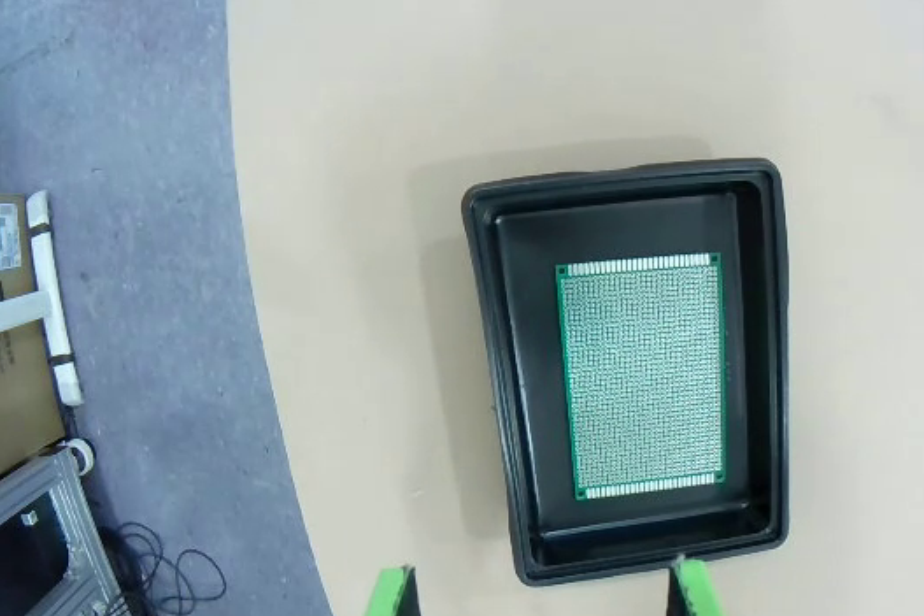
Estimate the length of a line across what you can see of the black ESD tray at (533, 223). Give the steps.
Actual size ~ 13.3 cm
Edges: (493, 387), (786, 345)
Apparent size = sqrt((786 - 493)**2 + (387 - 345)**2) = 296 px
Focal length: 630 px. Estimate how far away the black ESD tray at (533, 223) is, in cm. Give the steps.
Distance from the camera = focal length * actual size / apparent size = 630 * 13.3 / 296 = 28.3 cm
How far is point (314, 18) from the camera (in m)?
0.25
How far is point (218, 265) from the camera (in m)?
1.10
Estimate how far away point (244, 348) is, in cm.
114.7
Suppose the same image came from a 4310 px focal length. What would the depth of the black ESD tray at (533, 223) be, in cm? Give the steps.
Distance from the camera = focal length * actual size / apparent size = 4310 * 13.3 / 296 = 193.7 cm
